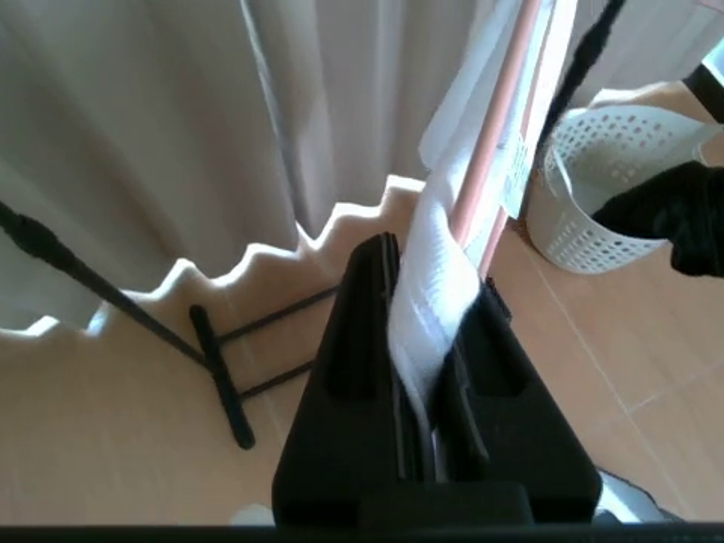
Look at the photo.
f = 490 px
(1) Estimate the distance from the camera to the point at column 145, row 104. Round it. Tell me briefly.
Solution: Close to 0.7 m.
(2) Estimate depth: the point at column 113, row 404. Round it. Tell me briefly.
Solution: Looks like 1.2 m.
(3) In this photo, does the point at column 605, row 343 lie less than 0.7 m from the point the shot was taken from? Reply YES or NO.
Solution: NO.
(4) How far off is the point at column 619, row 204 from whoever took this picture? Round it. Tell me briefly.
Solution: Roughly 1.2 m.
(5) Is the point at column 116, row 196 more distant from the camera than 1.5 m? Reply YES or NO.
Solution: NO.
